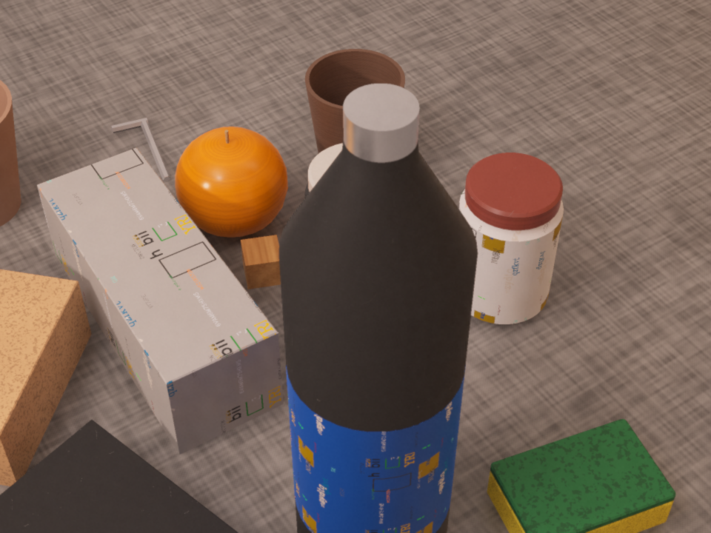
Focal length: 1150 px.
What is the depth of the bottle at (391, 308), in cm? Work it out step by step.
True size ≈ 8.4 cm
Edge pixels: (282, 308), (471, 308)
Size in the image = 471 − 282 = 189 px
Distance from the camera = focal length × true size ÷ size in the image = 1150 × 8.4 ÷ 189 = 51.1 cm
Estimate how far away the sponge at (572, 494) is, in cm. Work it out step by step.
True size ≈ 9.6 cm
Edge pixels: (501, 518), (657, 466)
Size in the image = √((657 − 501)² + (518 − 466)²) = 164 px
Distance from the camera = focal length × true size ÷ size in the image = 1150 × 9.6 ÷ 164 = 67.3 cm
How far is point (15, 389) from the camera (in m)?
0.68
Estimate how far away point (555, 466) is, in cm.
67.2
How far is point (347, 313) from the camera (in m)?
0.48
